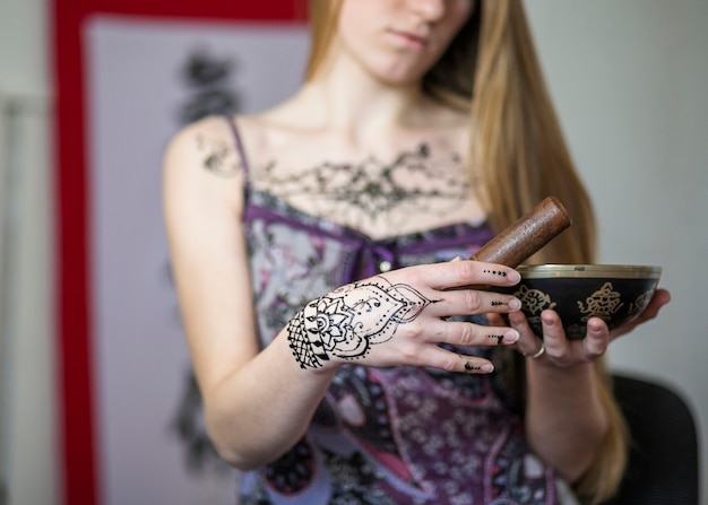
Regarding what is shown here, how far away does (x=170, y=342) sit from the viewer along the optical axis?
92.7 inches

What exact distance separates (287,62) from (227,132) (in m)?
1.16

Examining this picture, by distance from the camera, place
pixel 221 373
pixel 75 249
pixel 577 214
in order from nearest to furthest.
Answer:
1. pixel 221 373
2. pixel 577 214
3. pixel 75 249

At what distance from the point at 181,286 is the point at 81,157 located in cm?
123

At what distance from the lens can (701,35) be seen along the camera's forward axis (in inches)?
93.3

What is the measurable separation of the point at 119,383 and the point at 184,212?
4.04 ft

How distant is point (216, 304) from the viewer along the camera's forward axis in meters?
1.17

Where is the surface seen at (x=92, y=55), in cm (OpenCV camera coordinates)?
(-72, -54, 230)

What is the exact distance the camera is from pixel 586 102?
2434mm

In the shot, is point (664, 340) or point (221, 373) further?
point (664, 340)

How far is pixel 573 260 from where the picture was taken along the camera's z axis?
49.8 inches

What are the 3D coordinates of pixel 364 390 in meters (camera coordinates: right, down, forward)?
(0.01, 0.19, 1.17)

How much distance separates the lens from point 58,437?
2.36 m

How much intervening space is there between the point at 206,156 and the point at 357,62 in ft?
0.96

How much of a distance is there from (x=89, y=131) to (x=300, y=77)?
0.61m

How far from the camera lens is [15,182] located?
233 cm

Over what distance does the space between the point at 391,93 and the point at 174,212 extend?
1.38 ft

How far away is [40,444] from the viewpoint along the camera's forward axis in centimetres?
237

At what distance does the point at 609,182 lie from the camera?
2418mm

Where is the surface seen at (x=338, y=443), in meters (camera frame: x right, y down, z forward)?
(-0.02, 0.26, 1.16)

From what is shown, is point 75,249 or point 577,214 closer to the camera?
point 577,214

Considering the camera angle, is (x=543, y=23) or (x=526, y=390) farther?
(x=543, y=23)

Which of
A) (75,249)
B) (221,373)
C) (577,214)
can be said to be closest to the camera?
(221,373)
